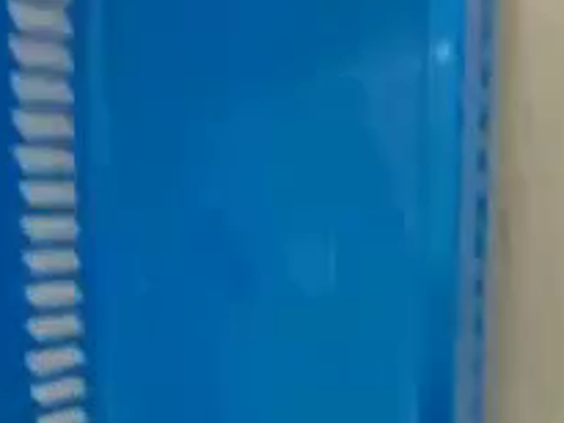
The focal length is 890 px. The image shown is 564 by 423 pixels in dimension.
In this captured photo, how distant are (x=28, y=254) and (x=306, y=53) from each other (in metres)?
0.071

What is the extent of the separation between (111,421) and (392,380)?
0.069 metres

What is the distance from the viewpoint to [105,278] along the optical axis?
0.201m

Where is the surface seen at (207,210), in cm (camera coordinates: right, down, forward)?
(-1.5, 0.0, 18.8)

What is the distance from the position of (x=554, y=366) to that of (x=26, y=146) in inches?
4.51

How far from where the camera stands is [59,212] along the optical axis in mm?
199

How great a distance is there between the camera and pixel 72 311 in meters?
0.201

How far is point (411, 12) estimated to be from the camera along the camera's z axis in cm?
16.6

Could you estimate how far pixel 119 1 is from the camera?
0.197 metres

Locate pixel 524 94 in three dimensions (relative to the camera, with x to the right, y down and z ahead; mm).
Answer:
(43, -21, 158)

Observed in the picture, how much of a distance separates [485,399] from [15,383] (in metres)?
0.096

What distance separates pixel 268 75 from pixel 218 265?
0.131 feet

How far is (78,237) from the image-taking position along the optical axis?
0.203 metres

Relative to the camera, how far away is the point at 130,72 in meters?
0.196

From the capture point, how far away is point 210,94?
187mm

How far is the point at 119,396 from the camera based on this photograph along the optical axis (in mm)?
201

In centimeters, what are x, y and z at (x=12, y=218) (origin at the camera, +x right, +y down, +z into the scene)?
(-5.3, 0.2, 18.9)
